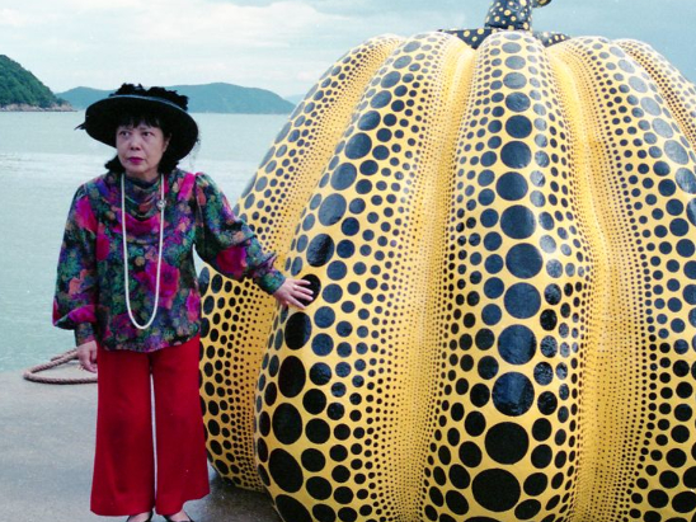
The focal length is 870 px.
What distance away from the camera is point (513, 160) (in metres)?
3.49

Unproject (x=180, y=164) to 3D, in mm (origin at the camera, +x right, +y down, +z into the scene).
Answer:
(-720, -418, 3821)

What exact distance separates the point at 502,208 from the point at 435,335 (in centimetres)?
57

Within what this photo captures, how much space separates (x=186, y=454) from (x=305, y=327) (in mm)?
859

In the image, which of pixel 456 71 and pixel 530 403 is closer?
pixel 530 403

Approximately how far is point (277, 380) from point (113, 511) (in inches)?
38.1

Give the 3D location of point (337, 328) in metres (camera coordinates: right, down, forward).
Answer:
(-0.04, 0.26, 3.44)

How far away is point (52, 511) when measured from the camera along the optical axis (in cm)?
402

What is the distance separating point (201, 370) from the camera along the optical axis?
4019 mm

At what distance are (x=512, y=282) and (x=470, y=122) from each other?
77 centimetres

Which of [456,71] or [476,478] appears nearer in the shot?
[476,478]

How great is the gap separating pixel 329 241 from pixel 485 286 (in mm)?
662

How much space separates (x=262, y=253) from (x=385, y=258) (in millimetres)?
528

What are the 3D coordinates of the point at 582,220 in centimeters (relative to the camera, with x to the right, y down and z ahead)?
(98, -17, 359)

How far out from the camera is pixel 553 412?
3.31 m

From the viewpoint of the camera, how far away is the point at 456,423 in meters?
3.34

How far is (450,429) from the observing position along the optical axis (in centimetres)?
336

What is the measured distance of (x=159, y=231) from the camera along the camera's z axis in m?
3.57

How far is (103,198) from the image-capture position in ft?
11.6

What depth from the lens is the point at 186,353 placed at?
146 inches
